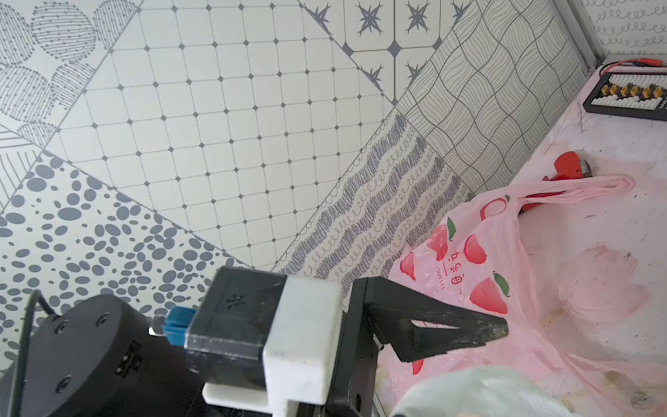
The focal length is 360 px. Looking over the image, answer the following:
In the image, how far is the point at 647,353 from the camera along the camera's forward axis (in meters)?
0.35

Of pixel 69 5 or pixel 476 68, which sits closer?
pixel 69 5

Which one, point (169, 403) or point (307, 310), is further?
point (169, 403)

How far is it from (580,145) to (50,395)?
0.69 meters

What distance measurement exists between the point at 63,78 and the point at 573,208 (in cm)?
71.2

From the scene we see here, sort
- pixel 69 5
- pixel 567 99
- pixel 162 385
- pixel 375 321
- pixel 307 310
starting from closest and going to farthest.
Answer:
pixel 307 310 < pixel 162 385 < pixel 375 321 < pixel 69 5 < pixel 567 99

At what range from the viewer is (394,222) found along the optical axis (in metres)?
0.68

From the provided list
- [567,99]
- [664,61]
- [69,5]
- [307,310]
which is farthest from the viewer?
[567,99]

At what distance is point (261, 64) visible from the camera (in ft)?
1.79

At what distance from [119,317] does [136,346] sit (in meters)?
0.01

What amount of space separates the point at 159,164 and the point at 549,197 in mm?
588

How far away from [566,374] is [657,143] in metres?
0.33

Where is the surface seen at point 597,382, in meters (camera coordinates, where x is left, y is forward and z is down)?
(-0.313, 0.380, 0.193)

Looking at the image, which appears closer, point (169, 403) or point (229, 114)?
point (169, 403)

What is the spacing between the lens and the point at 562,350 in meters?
0.43

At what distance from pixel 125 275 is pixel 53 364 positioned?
1.517 ft

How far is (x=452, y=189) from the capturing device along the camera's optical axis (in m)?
0.69

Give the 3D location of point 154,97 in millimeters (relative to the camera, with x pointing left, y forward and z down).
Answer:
(231, 528, -135)

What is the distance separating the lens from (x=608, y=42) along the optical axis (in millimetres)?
621

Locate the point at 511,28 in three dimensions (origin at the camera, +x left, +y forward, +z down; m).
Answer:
(-0.318, 0.620, -0.294)

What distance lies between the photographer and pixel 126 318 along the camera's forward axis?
176 millimetres

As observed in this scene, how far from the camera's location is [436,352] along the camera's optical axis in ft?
0.73

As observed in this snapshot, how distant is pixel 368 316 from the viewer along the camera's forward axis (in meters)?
0.21
